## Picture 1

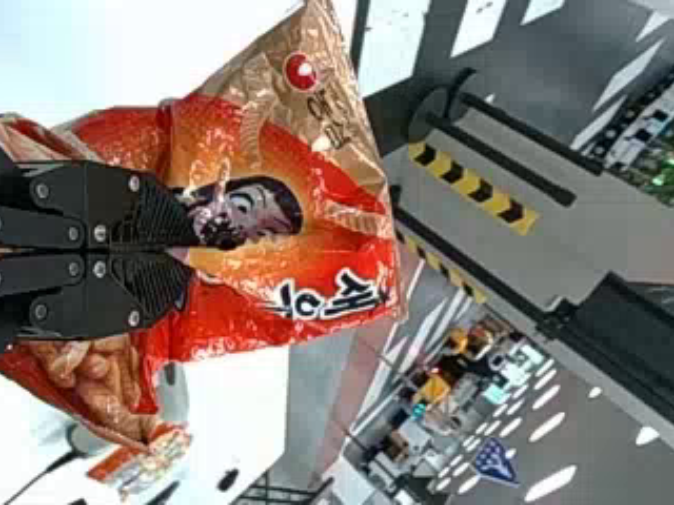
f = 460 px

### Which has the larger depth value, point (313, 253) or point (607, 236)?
point (607, 236)

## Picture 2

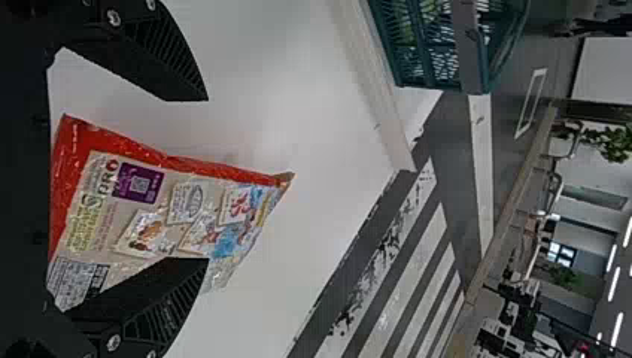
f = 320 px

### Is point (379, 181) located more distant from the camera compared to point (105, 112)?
yes

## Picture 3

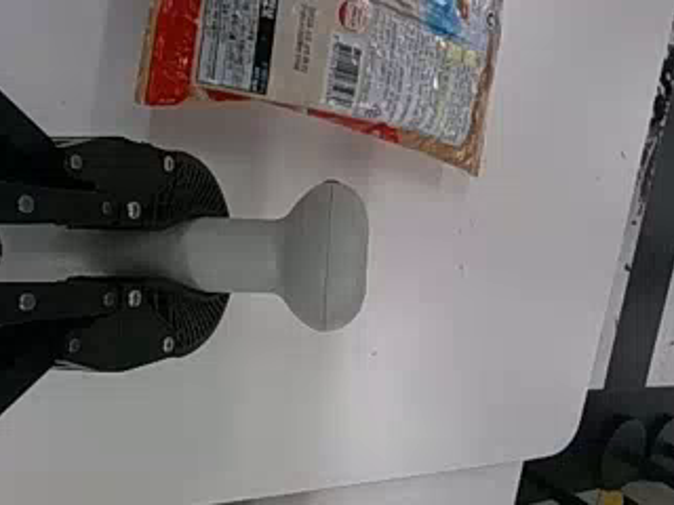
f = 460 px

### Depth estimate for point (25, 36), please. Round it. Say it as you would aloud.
twenty-three centimetres

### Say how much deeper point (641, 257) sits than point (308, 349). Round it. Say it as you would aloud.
one hundred forty-seven centimetres

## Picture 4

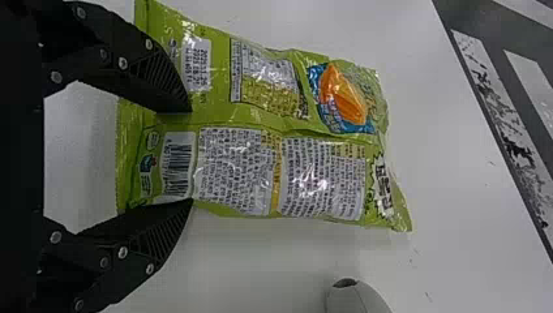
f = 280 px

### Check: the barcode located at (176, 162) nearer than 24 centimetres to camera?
yes

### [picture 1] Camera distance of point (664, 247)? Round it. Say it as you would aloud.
two hundred thirty-one centimetres

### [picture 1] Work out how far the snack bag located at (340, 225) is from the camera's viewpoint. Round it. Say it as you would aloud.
twenty-five centimetres

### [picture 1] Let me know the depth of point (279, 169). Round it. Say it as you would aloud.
twenty-four centimetres

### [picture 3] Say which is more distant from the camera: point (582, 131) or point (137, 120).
point (582, 131)

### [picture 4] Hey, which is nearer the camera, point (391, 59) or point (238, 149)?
point (238, 149)

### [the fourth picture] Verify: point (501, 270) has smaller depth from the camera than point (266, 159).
no

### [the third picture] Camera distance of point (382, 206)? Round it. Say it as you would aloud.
thirty-three centimetres

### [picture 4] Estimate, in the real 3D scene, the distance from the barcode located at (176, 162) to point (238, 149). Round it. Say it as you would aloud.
four centimetres

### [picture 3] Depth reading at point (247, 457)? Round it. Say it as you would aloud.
thirty-one centimetres

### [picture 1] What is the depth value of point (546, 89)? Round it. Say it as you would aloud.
four hundred three centimetres

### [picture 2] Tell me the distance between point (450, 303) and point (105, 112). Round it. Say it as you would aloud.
five hundred fifty-three centimetres

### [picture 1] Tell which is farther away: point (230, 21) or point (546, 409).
point (546, 409)

